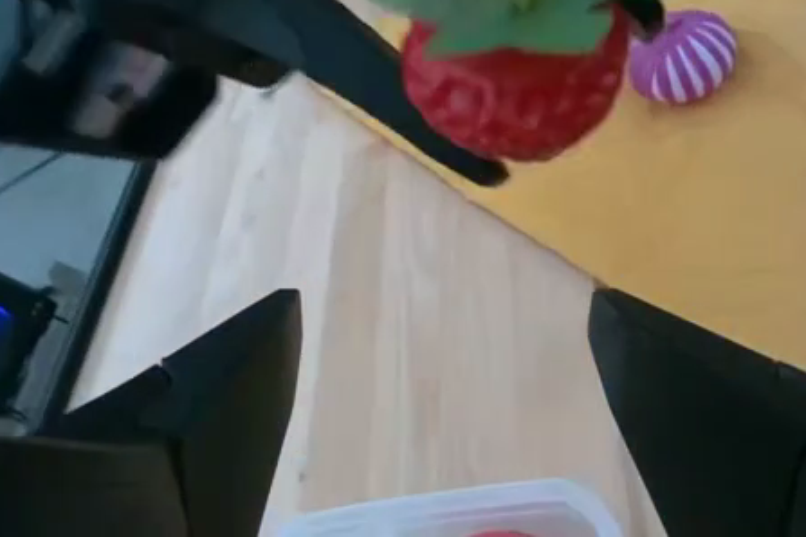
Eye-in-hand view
Is the red fruit at (511, 101) within 2.4 cm of the gripper's fingertips in a straight line?
Nope.

Judging by the camera view, is the small toy strawberry at (514, 49) within 2.6 cm of the gripper's fingertips, straight-line?
Nope.

